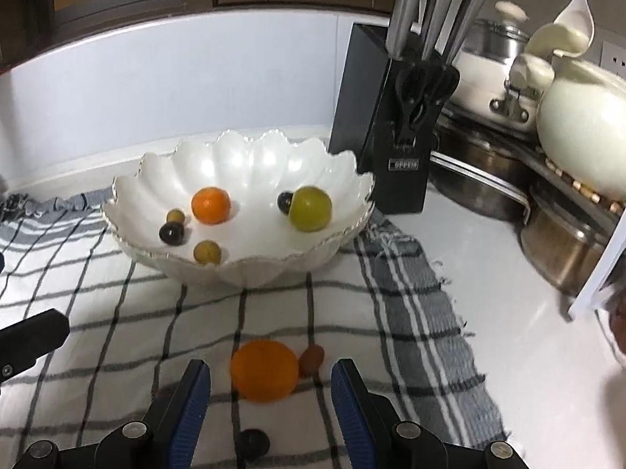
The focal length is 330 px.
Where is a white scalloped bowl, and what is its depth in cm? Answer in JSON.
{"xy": [261, 246], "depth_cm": 34.0}
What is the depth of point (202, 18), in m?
0.344
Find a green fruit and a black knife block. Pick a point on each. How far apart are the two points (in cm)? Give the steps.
Green fruit: at (312, 205), depth: about 32.9 cm
Black knife block: at (389, 101), depth: about 29.4 cm
Offset in the image plane: about 13.8 cm
Depth offset = 32.9 - 29.4 = 3.5 cm
Total distance = sqrt(offset in the image plane^2 + depth offset^2) = sqrt(13.8^2 + 3.5^2) = 14.2 cm
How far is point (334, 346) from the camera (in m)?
0.257
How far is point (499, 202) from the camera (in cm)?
37.3
